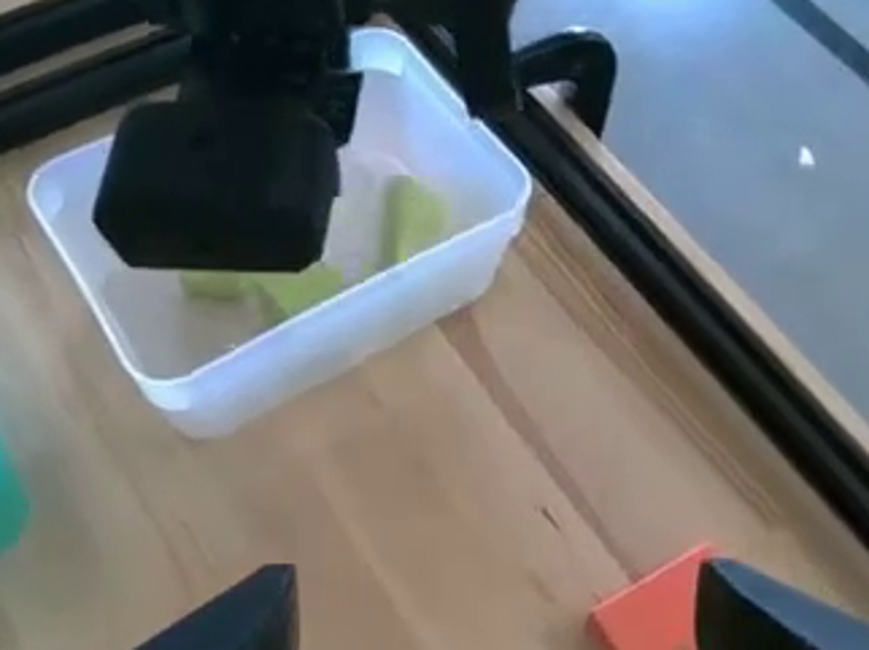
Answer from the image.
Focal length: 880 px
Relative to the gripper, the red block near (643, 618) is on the right.
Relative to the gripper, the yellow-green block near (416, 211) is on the left.
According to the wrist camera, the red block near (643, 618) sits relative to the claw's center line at 12.9 centimeters down.
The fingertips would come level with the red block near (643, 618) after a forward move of 20.4 centimeters.
